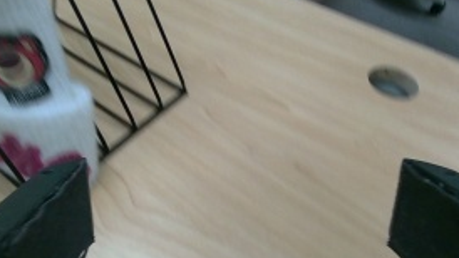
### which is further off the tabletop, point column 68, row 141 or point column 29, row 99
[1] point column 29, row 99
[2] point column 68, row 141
1

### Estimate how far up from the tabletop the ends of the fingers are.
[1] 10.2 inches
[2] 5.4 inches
2

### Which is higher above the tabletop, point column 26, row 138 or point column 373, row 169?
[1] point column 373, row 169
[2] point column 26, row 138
2

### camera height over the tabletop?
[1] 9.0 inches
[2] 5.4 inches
1

